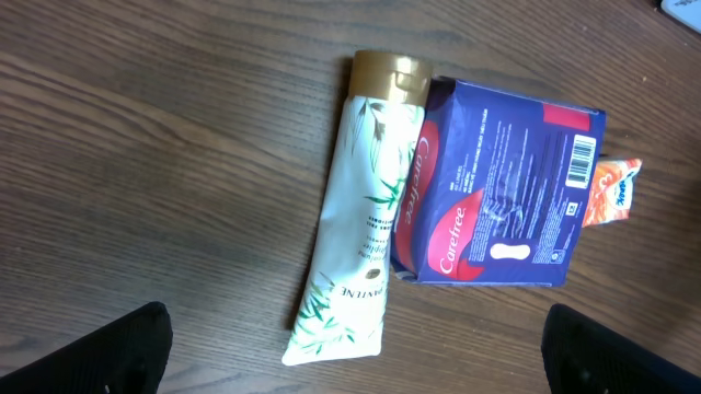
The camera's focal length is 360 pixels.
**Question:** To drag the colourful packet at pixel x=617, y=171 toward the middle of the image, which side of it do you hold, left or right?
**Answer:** left

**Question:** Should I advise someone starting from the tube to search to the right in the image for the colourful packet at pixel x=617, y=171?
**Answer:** yes

